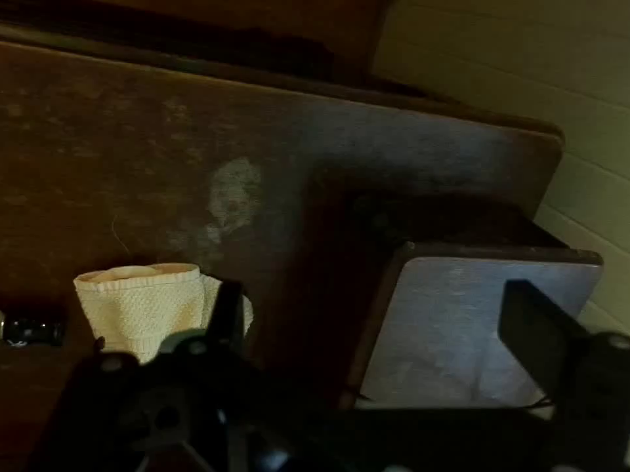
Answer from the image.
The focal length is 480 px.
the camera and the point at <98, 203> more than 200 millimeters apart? Yes.
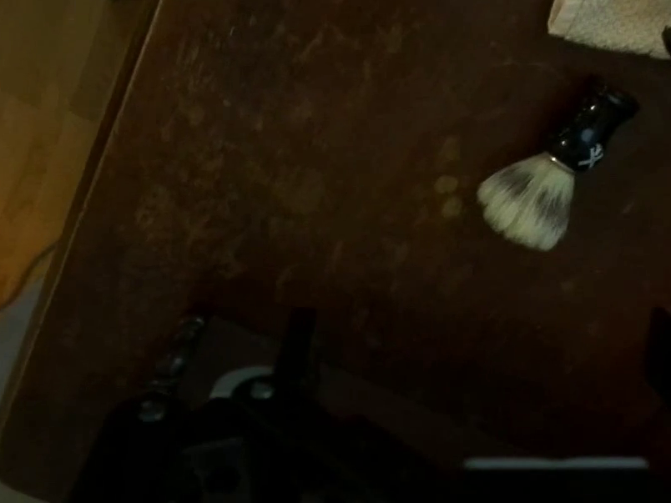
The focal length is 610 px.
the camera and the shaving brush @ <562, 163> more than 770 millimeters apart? No.
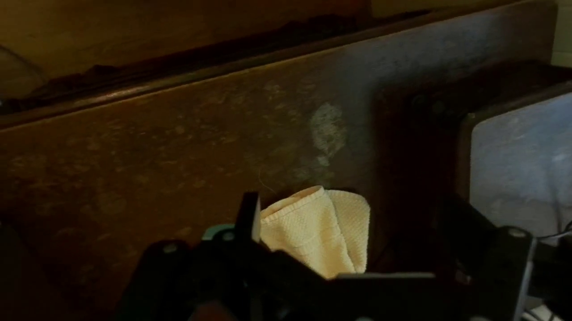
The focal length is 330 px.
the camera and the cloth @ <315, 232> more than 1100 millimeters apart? No.
